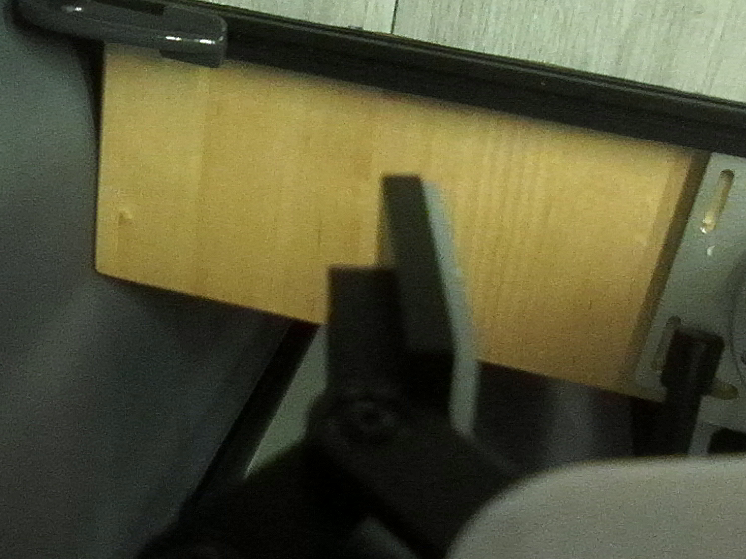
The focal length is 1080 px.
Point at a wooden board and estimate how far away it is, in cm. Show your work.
Pixel: (249, 150)
Edge pixels: (100, 153), (663, 272)
Span in pixels = sqrt((663 - 100)^2 + (272 - 153)^2) = 575 px
Physical span ≈ 29.0 cm
Depth = focal length * physical span / span in pixels = 1080 * 29.0 / 575 = 54.5 cm
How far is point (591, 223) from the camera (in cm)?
51.1
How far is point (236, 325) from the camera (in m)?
0.780
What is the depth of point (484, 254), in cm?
53.1
